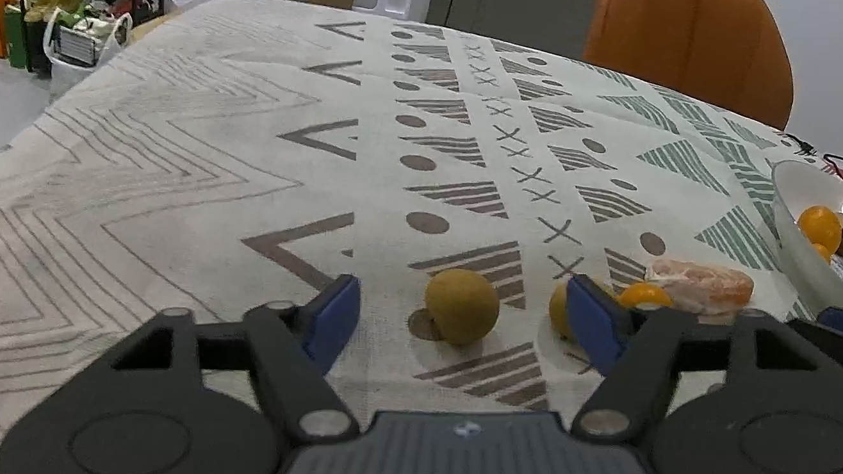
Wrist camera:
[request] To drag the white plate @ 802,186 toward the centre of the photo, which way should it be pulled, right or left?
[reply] Left.
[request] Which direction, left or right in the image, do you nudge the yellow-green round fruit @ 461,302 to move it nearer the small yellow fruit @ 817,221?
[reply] Right.
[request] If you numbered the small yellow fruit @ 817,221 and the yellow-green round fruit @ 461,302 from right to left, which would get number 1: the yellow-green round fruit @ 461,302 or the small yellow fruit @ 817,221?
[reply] The small yellow fruit.
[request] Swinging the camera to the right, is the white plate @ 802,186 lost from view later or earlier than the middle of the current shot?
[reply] Later.
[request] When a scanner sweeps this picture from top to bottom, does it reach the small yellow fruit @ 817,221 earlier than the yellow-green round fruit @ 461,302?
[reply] Yes.
